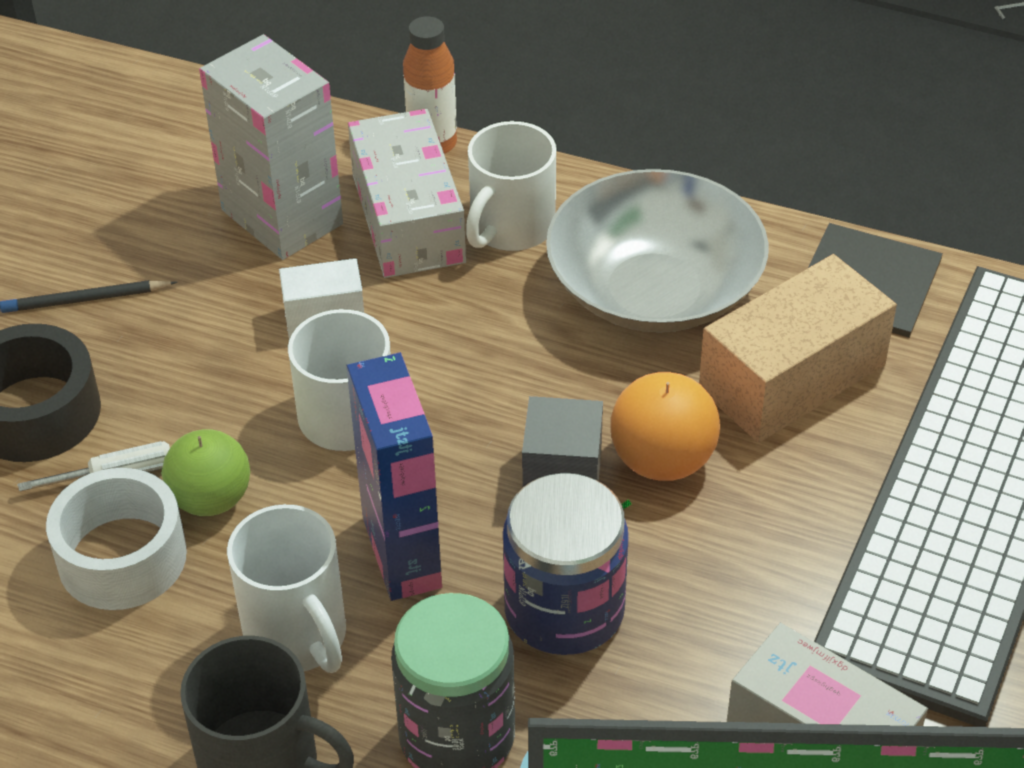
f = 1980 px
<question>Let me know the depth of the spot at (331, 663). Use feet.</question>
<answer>4.4 feet</answer>
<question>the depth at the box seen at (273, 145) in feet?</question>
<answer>5.3 feet</answer>
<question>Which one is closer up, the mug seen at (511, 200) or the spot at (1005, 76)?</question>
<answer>The mug seen at (511, 200)</answer>
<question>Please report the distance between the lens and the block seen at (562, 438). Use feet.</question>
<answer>4.8 feet</answer>
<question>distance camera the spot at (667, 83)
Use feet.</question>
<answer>9.2 feet</answer>
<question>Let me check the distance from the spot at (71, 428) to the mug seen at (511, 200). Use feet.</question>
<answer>1.3 feet</answer>
